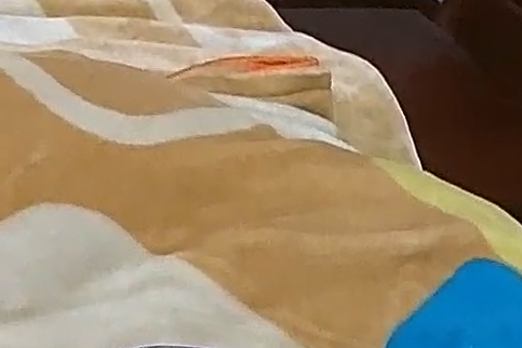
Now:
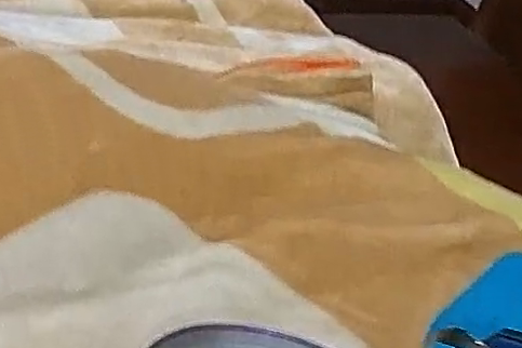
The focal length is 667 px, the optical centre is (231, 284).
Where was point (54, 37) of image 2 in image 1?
[4, 38]
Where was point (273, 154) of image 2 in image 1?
[225, 159]
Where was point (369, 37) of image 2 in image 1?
[328, 32]
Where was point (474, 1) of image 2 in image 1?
out of view
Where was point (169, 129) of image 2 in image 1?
[115, 135]
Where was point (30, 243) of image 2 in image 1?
out of view
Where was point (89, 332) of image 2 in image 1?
out of view
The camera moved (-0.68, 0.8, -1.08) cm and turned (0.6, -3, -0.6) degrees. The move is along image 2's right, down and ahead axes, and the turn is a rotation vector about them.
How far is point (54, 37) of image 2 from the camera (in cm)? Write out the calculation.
In image 1: (4, 38)
Lens distortion: too large to triangulate
Depth: about 49.2 cm
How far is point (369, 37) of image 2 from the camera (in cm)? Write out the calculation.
In image 1: (328, 32)
Lens distortion: too large to triangulate
Depth: about 182.4 cm
